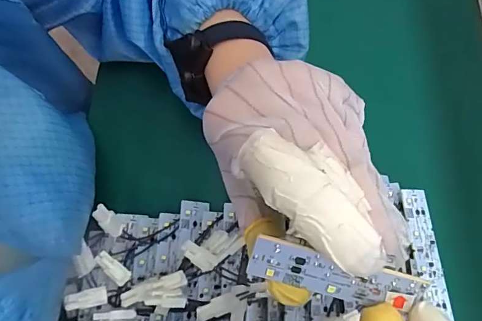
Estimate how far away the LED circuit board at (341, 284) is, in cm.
15.1
